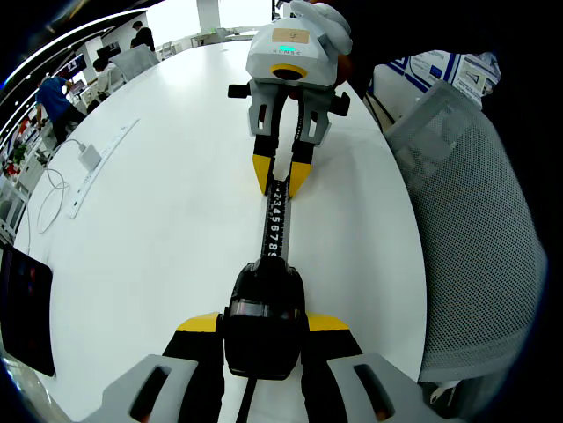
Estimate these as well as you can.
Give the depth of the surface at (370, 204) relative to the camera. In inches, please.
8.8 inches
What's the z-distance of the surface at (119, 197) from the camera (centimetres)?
22.6 centimetres
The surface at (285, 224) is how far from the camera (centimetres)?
20.4 centimetres
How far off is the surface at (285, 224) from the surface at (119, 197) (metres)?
0.262 metres
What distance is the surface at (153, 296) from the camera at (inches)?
6.5 inches
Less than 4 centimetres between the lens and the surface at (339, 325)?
no
